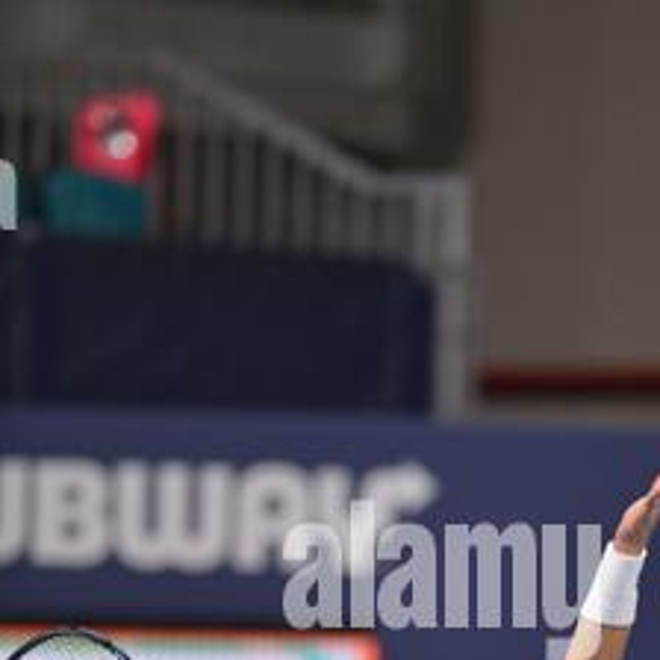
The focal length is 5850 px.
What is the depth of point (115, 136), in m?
17.500
